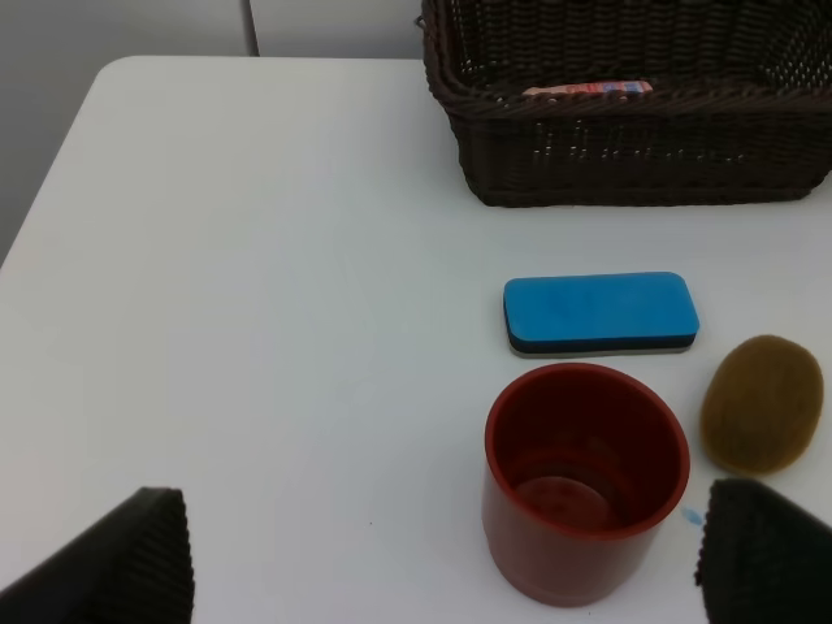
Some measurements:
Kindly provide the distance between the blue eraser at [628, 311] and the cup at [588, 455].
A) 0.159 m
B) 0.112 m
C) 0.079 m

B

how long is the blue eraser
A) 0.219 m
B) 0.111 m

B

Hey, which is nearer the camera, the cup or the blue eraser?
A) the blue eraser
B) the cup

B

